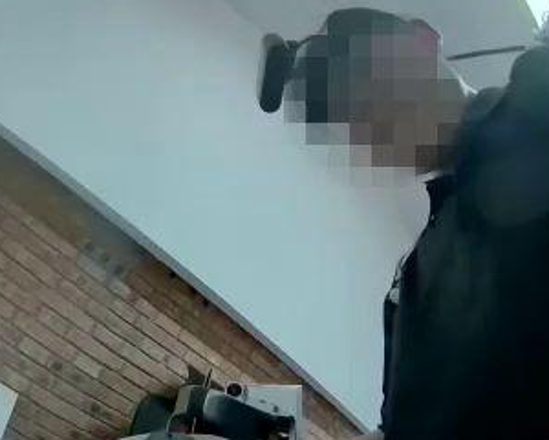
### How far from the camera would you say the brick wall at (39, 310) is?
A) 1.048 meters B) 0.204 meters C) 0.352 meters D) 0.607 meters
D

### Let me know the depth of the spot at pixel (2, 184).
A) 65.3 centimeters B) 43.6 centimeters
A

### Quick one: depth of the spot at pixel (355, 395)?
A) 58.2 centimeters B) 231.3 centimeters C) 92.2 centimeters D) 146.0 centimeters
D

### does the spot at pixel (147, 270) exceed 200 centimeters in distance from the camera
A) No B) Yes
A

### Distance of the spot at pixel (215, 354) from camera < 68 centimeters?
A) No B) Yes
A

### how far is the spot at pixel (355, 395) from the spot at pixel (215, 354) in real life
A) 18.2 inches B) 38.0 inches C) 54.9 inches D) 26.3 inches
B

